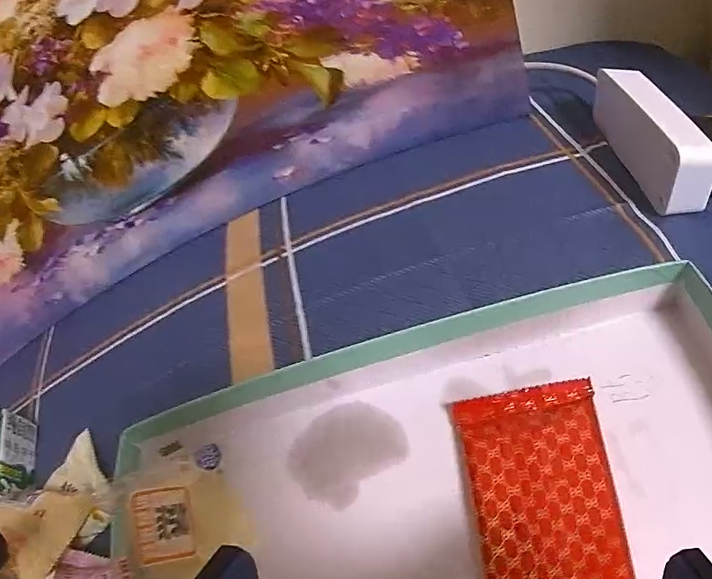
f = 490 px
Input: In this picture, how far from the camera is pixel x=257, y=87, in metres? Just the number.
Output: 0.307
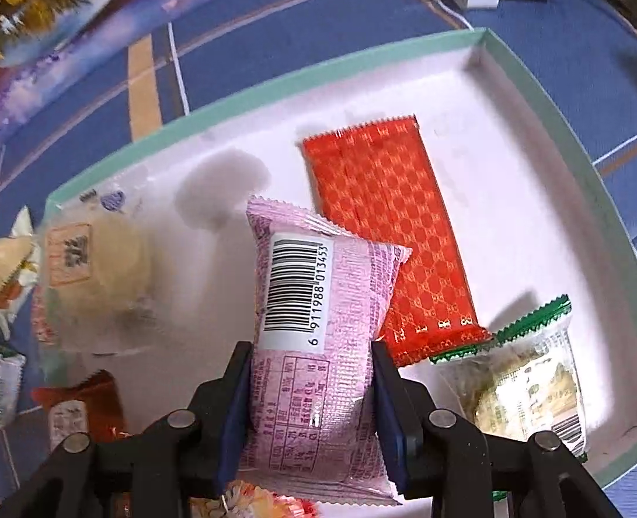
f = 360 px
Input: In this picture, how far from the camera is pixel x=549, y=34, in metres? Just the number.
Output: 0.184
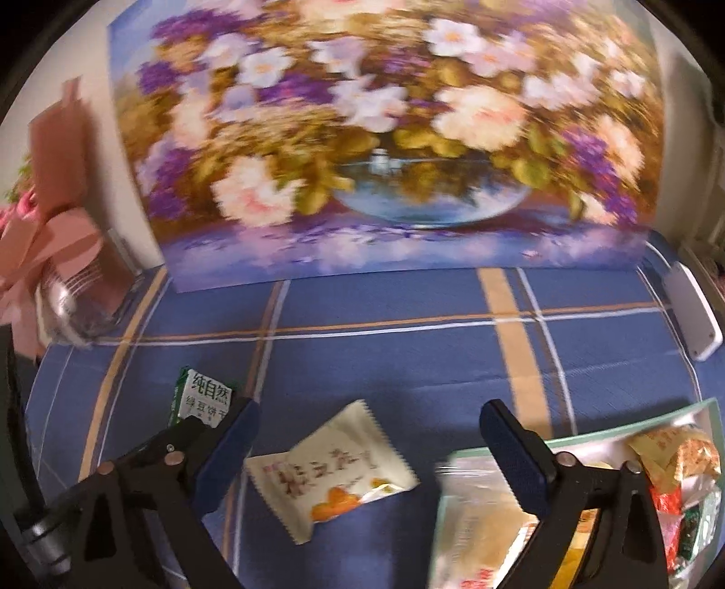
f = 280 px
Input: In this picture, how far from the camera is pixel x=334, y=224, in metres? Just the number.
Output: 0.233
